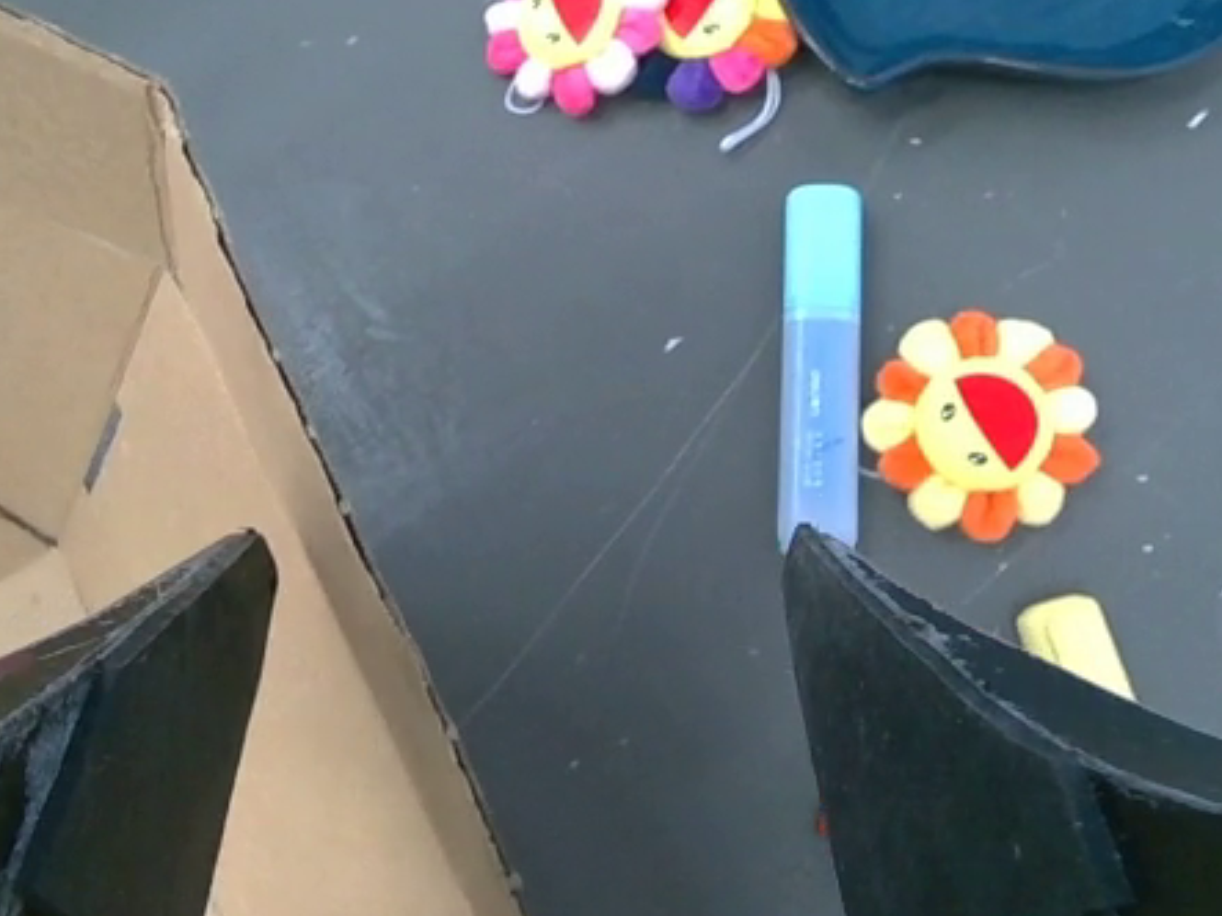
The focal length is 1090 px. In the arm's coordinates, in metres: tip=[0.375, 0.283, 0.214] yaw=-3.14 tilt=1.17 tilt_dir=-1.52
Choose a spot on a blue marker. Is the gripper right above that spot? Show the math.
Blue marker: at (817, 365)
Where the gripper would land: (606, 662)
Error right in the image ≈ 0.067 m
Error up in the image ≈ 0.087 m
Image right, in the arm's axes = (cos(yaw), sin(yaw)) = (cos(-3.14), sin(-3.14)) = (-1.000, -0.002)
Image up, in the arm's axes = (-sin(yaw), cos(yaw)) = (0.002, -1.000)
Move = error right * image right + error up * image up = 0.067 * (-1.000, -0.002) + 0.087 * (0.002, -1.000) = (-0.067, -0.087) m
Target = tip + move = (0.375, 0.283) + (-0.067, -0.087) = (0.308, 0.196) m
Distance to move = sqrt((-0.067)^2 + (-0.087)^2) = 0.110 m
Lined up (within 0.02 m)? 0.110 >= 0.02, so no
